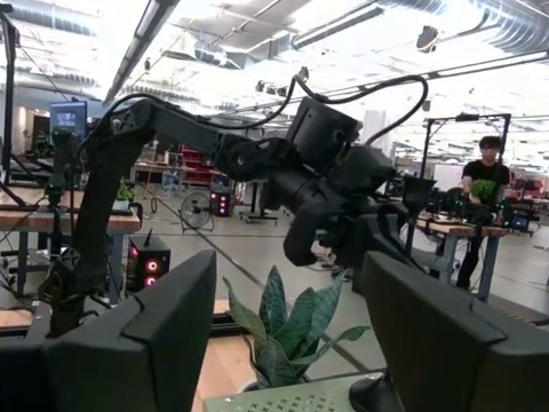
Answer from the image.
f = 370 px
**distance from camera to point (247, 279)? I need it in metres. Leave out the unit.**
3.62

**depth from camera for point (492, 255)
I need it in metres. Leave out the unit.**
3.49

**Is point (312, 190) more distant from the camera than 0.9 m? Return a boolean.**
false

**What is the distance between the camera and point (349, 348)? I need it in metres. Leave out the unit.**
2.51

